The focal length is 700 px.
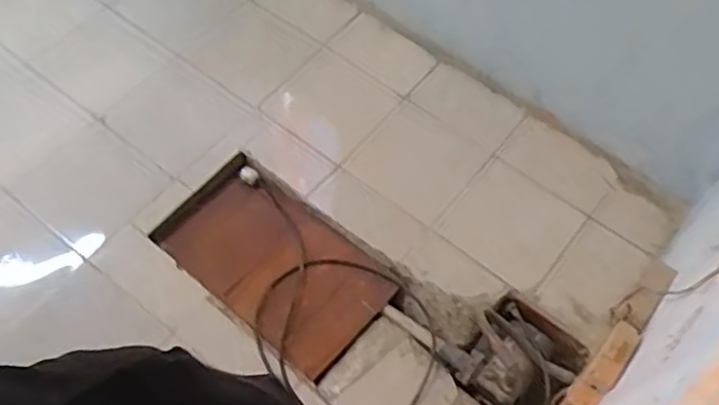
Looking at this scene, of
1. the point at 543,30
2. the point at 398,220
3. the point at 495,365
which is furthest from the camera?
the point at 543,30

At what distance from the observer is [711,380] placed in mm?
708

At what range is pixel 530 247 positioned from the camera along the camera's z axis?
1.759 m

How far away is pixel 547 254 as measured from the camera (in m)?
1.750

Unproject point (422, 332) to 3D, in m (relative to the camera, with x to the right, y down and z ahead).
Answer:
(0.145, 0.298, 1.602)

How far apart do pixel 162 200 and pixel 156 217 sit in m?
0.041

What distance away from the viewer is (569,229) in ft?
5.856

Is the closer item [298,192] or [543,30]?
[298,192]

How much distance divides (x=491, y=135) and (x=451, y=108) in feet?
0.454

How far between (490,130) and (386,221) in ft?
1.404

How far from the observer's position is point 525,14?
1.965 meters

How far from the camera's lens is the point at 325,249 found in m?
1.670

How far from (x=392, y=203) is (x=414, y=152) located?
6.85 inches

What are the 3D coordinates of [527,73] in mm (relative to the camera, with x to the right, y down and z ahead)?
(501, -385, 2081)

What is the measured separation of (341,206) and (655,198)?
843mm

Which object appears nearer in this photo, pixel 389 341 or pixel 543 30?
pixel 389 341

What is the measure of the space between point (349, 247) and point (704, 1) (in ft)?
3.362

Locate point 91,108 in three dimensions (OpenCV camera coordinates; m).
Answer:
(-0.695, -0.244, 1.813)

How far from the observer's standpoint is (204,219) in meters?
1.715

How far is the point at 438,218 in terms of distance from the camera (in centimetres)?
176.3

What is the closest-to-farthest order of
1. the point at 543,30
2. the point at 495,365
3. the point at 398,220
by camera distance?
the point at 495,365, the point at 398,220, the point at 543,30

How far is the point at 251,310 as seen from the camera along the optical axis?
5.347 feet
